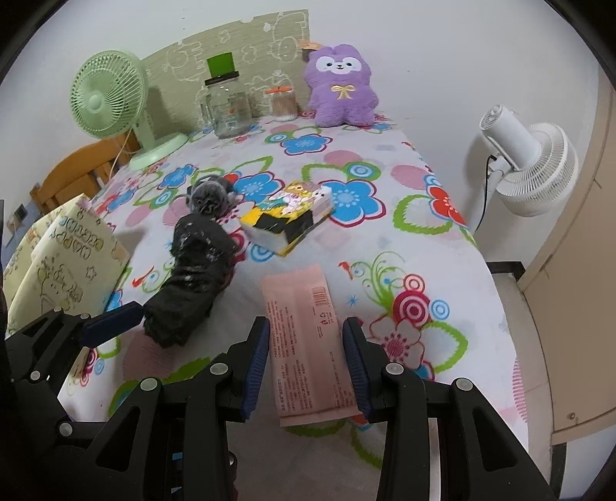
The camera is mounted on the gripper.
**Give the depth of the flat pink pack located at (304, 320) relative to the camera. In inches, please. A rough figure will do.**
5

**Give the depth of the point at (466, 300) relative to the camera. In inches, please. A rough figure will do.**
6

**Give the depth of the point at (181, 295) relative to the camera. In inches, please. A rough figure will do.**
6

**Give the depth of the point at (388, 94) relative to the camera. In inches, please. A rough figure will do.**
18

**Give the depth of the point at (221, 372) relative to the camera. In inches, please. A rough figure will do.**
3

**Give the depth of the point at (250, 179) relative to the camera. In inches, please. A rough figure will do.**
11

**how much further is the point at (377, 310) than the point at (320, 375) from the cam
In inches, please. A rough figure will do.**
2

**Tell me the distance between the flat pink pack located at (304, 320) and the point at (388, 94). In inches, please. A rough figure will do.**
23

